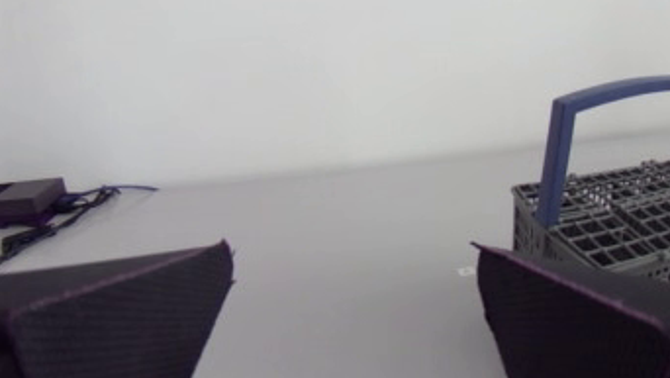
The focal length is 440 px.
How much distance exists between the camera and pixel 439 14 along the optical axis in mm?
727

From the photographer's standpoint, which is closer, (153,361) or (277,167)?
(153,361)

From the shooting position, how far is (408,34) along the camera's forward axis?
739mm

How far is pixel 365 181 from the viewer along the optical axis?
749mm

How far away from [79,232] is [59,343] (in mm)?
724

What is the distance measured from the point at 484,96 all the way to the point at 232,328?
61.3 cm

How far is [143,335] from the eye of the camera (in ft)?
0.232

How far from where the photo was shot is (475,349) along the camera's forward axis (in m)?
0.344

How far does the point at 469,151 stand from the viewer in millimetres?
822

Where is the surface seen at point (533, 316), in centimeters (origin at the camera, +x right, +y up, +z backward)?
(3.4, -2.3, -7.0)

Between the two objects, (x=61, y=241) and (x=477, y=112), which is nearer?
(x=61, y=241)

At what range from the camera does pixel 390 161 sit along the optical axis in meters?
0.824

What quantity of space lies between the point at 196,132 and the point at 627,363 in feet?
2.671

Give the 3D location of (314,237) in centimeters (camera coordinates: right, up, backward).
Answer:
(-2.7, -6.4, -57.7)

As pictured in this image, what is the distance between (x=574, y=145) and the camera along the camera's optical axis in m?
0.791

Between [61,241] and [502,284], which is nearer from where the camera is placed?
[502,284]

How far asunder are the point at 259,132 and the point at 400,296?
466 mm

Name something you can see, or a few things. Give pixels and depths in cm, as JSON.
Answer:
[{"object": "basket", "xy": [651, 222], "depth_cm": 25.8}]
